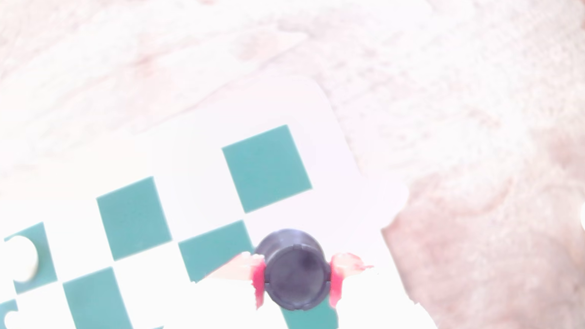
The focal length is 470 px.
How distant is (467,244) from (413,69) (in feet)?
0.328

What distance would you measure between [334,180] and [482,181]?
8.0 cm

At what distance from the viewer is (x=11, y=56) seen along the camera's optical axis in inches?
10.37

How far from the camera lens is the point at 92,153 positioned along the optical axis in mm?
242

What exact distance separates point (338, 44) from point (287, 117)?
52 millimetres

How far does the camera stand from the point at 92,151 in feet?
0.795

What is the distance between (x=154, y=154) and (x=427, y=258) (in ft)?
0.499

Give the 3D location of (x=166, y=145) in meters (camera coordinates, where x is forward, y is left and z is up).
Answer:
(0.241, 0.067, 0.010)

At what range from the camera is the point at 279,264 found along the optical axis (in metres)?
0.124

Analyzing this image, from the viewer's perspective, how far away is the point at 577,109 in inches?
9.42

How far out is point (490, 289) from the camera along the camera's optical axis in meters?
0.216

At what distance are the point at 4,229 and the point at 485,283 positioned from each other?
0.278 metres

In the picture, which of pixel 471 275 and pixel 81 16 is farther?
pixel 81 16

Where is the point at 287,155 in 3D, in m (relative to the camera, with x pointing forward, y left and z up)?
(0.237, 0.002, 0.004)

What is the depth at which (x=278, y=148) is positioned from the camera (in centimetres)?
23.9

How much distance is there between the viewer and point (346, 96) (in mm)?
245

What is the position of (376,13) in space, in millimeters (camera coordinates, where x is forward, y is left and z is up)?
(257, -49, 89)

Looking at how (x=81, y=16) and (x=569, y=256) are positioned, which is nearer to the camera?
(x=569, y=256)

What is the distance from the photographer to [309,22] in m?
0.257

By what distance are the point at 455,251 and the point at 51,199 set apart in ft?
0.732
